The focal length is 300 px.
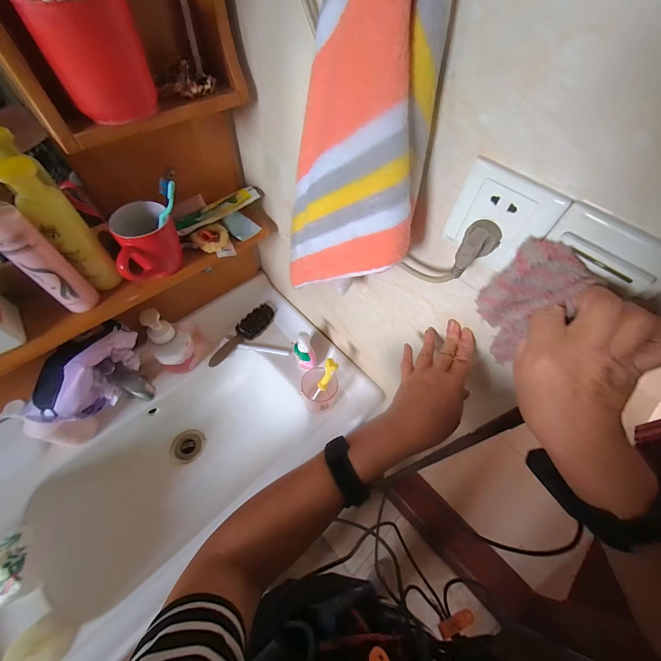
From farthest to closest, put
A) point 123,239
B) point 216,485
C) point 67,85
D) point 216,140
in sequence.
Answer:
point 216,485 > point 216,140 > point 123,239 > point 67,85

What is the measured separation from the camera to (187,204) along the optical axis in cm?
52.7

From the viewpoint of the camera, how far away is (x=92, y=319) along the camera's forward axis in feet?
1.522

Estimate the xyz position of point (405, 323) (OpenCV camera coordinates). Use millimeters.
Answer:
(122, -11, 485)

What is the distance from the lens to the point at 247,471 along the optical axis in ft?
2.270

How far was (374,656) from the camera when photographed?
235 mm

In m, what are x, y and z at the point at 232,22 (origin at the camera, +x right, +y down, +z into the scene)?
(-0.123, -0.387, 0.373)

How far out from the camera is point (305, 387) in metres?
0.694

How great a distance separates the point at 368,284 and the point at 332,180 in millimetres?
210

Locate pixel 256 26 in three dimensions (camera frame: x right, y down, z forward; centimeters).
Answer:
(-9.1, -37.2, 36.4)

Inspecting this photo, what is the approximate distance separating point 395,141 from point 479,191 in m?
0.089

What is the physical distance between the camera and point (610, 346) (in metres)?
0.213

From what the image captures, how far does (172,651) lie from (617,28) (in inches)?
19.28

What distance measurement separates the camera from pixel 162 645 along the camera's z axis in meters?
0.209

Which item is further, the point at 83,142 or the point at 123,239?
the point at 123,239

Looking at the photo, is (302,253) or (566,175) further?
(302,253)

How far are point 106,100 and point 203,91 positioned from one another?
0.118 metres

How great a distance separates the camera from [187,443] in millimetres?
745

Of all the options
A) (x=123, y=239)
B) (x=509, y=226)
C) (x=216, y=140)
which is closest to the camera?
(x=509, y=226)

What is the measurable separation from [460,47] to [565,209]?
14.9cm

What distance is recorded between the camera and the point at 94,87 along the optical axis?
31.4 centimetres

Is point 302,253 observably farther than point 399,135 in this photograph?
Yes

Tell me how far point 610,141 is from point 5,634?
950 mm
